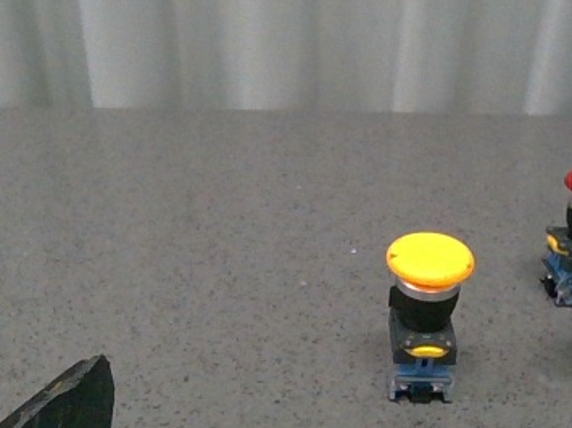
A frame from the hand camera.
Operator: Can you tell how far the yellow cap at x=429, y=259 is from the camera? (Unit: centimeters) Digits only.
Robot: 28
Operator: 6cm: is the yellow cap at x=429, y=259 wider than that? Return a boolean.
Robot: false
